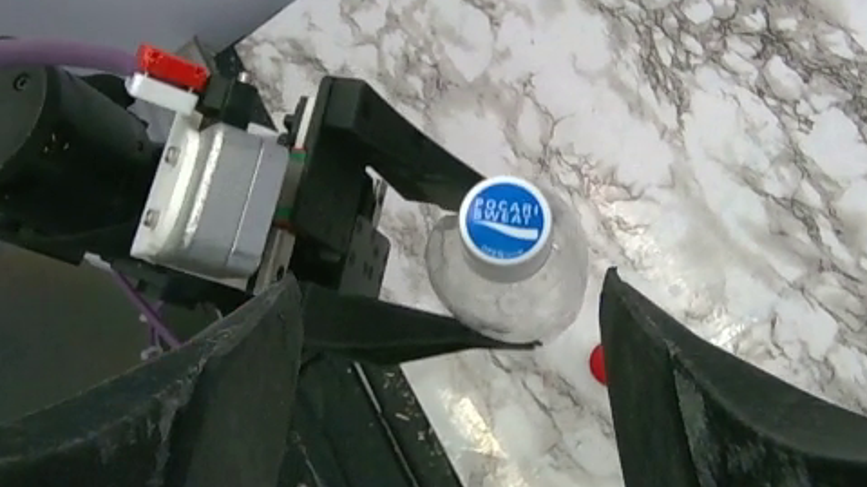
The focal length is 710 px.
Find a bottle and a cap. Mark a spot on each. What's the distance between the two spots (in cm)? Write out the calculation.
Bottle: pixel (504, 259), depth ~ 21.5 cm
Cap: pixel (504, 214), depth ~ 21.8 cm
Difference across the image ~ 1.4 cm
Depth difference = 21.8 - 21.5 = 0.3 cm
Distance = sqrt(difference across the image**2 + depth difference**2) = sqrt(1.4**2 + 0.3**2) = 1.4 cm
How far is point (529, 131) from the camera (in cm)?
59.1
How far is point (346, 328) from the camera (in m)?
0.265
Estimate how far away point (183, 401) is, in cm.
8.9
